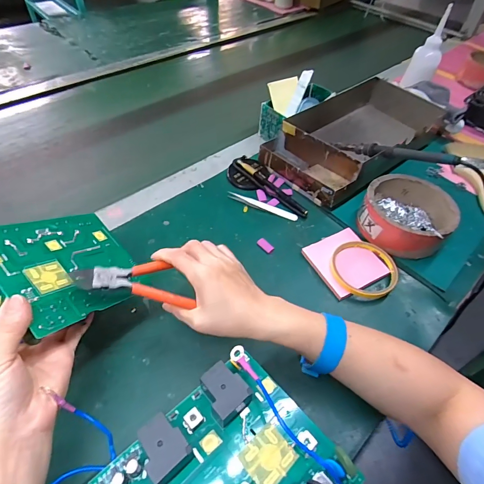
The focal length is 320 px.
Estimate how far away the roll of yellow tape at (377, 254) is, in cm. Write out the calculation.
Edges: (330, 269), (398, 269)
True size parallel to the image plane ≈ 9.0 cm
Size in the image = 398 − 330 = 68 px
Distance = focal length × true size / size in the image = 320 × 9.0 / 68 = 42.4 cm
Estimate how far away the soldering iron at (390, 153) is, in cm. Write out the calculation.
Edges: (335, 146), (461, 159)
True size parallel to the image plane ≈ 19.6 cm
Size in the image = √((461 − 335)² + (159 − 146)²) = 127 px
Distance = focal length × true size / size in the image = 320 × 19.6 / 127 = 49.4 cm
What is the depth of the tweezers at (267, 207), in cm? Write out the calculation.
Edges: (227, 194), (298, 218)
True size parallel to the image plane ≈ 11.6 cm
Size in the image = √((298 − 227)² + (218 − 194)²) = 75 px
Distance = focal length × true size / size in the image = 320 × 11.6 / 75 = 49.5 cm
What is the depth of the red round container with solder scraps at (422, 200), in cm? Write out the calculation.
Edges: (356, 216), (460, 216)
True size parallel to the image plane ≈ 15.4 cm
Size in the image = 460 − 356 = 104 px
Distance = focal length × true size / size in the image = 320 × 15.4 / 104 = 47.4 cm
